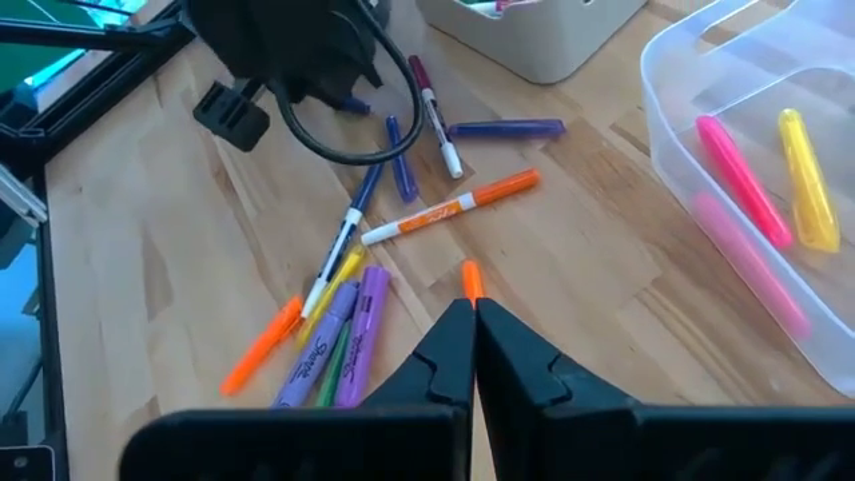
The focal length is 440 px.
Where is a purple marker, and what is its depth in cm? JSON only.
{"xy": [313, 358], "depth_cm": 29.1}
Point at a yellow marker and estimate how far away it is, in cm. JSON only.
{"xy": [818, 226], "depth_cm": 22.0}
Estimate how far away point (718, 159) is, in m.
0.25
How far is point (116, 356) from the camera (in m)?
0.38
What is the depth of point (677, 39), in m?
0.22
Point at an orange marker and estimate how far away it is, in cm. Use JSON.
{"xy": [283, 325], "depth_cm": 31.8}
